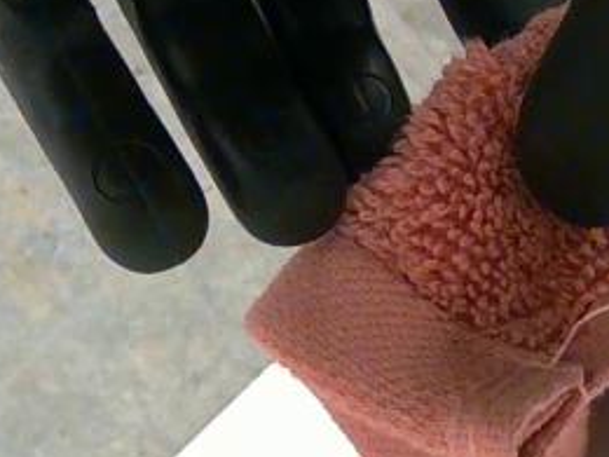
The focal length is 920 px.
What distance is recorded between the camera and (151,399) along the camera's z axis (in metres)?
0.653

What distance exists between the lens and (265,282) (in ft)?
2.177

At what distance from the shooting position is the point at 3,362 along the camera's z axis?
0.630 meters

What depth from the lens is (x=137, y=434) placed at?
2.141 ft

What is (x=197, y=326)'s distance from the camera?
2.153ft

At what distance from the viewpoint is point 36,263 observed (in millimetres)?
629

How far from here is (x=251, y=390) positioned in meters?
0.653

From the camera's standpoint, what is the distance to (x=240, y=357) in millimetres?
664

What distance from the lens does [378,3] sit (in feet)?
2.199
